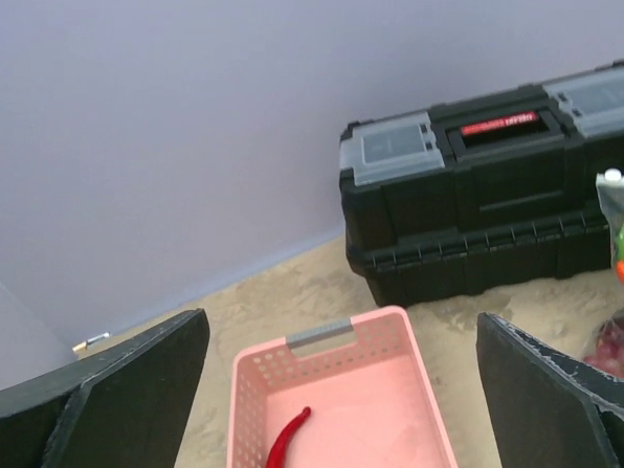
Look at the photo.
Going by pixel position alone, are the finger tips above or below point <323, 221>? Below.
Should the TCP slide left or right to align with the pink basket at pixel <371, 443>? Right.
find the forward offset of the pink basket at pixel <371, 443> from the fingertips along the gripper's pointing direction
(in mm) About 90 millimetres.
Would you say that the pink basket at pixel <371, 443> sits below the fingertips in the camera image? Yes.
